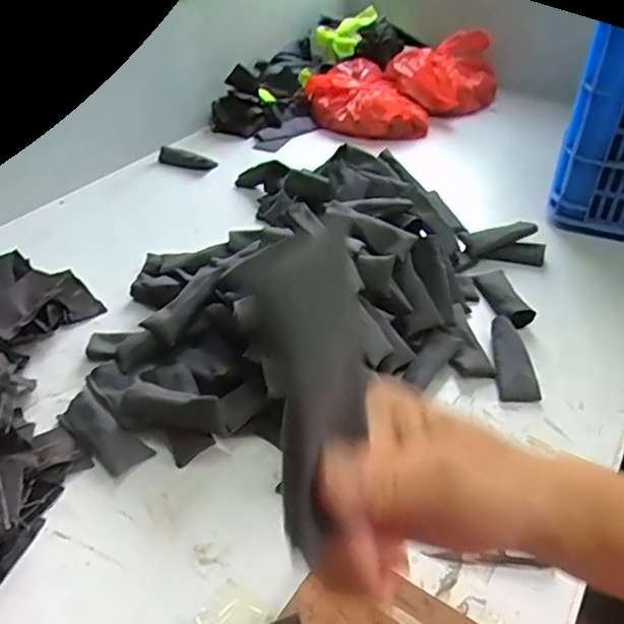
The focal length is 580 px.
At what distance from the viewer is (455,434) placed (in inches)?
8.42

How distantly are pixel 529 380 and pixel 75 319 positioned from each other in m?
0.521

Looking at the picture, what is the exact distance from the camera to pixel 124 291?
0.752 m

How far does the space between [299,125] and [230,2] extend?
25.7 centimetres

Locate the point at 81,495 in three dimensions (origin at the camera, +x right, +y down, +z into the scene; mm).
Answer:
(-204, 163, 519)

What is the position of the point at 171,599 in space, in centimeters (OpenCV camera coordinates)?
(-10.7, 21.8, 44.5)

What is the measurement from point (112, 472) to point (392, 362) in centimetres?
27.9

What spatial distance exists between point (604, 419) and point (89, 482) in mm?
504

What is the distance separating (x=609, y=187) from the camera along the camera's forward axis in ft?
2.539

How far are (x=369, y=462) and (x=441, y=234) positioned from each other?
59.7 centimetres

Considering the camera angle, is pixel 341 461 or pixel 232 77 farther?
pixel 232 77

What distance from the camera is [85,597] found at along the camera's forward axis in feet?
1.468

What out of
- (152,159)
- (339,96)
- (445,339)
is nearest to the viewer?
(445,339)

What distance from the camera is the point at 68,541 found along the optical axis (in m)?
0.486

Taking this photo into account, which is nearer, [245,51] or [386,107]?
[386,107]

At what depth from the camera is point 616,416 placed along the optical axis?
23.51 inches

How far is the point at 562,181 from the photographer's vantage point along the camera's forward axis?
0.825 m

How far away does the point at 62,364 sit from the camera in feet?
2.141

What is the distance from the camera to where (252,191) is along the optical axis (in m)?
0.958

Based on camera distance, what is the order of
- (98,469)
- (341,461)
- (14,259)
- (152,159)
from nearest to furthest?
(341,461) → (98,469) → (14,259) → (152,159)

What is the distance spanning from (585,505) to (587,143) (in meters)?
0.649

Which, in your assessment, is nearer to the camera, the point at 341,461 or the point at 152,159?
the point at 341,461

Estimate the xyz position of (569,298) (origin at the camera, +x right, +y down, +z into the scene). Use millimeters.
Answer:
(321, -17, 729)
